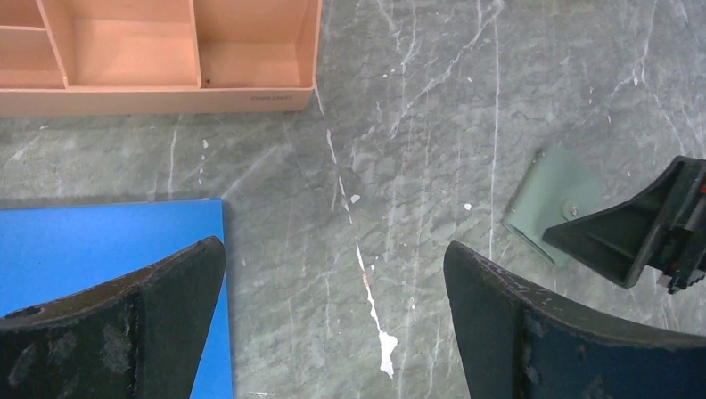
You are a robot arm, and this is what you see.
What is the distance between the camera and pixel (x=428, y=242) in meters? Digits only.
0.347

What depth does the camera see pixel (x=661, y=141) at in meters? Digits only.
0.469

I'm trying to figure out if pixel (x=630, y=307) or pixel (x=682, y=169) is closer to the camera. Which?
pixel (x=682, y=169)

What is the depth value of pixel (x=315, y=102) in meters? Digits only.
0.335

